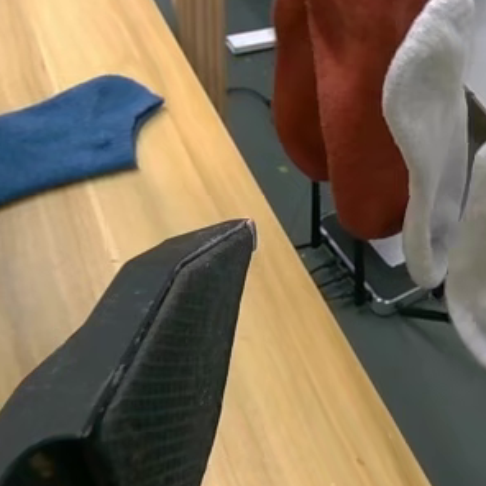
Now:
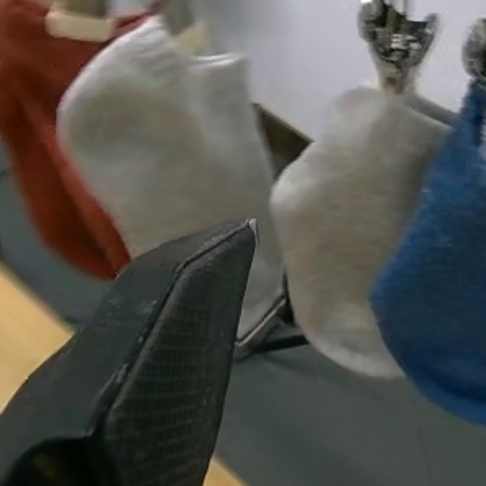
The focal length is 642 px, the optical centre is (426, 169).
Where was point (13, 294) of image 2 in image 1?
[248, 178]
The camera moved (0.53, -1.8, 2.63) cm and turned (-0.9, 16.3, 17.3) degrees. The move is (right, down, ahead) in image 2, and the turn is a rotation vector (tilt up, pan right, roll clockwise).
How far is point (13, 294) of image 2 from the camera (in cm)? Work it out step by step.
In image 1: (248, 178)
Lens distortion: too large to triangulate
Estimated depth ≈ 36.6 cm
